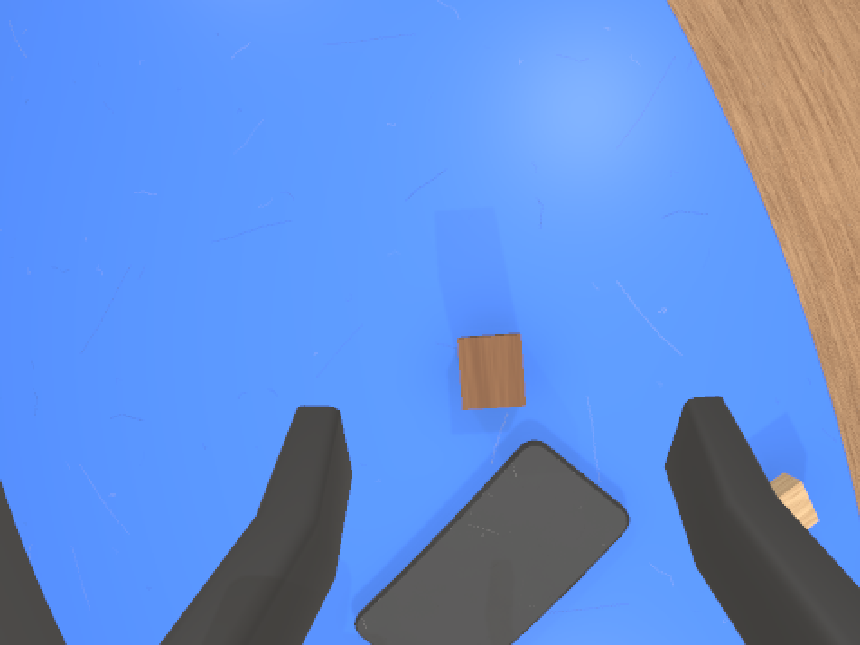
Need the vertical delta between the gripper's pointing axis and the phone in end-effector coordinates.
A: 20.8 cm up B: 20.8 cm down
B
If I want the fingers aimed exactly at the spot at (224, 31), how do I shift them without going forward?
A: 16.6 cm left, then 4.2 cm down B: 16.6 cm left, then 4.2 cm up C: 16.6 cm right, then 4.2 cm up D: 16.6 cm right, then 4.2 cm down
B
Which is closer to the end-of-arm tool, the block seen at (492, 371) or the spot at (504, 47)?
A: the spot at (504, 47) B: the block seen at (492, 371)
B
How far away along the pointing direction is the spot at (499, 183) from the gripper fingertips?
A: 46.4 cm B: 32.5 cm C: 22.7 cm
C
